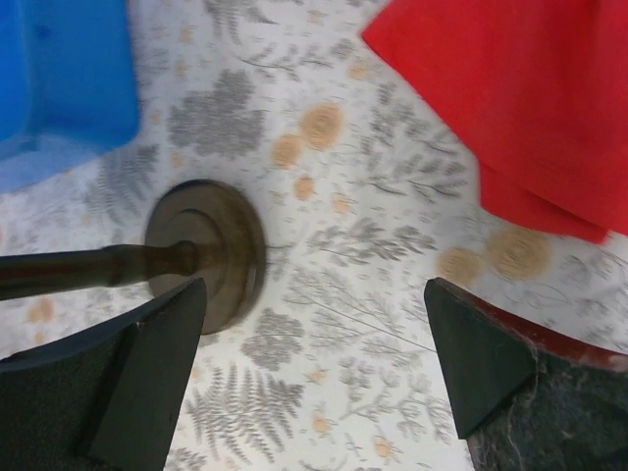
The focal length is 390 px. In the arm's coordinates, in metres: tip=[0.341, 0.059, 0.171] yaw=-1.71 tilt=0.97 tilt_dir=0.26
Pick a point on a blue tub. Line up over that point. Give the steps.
Blue tub: pixel (69, 95)
Going straight down, the gripper lands at: (423, 262)
Error right in the image ≈ -0.333 m
Error up in the image ≈ 0.162 m
Image right, in the arm's axes = (cos(yaw), sin(yaw)) = (cos(-1.71), sin(-1.71)) = (-0.139, -0.990)
Image up, in the arm's axes = (-sin(yaw), cos(yaw)) = (0.990, -0.139)
Move = error right · image right + error up · image up = -0.333 · (-0.139, -0.990) + 0.162 · (0.990, -0.139) = (0.207, 0.307) m
New position = tip + move = (0.341, 0.059) + (0.207, 0.307) = (0.548, 0.366) m
Length of the move = √(0.207² + 0.307²) = 0.370 m
Lined up to begin with (within 0.02 m)? 0.370 ≥ 0.02, so no
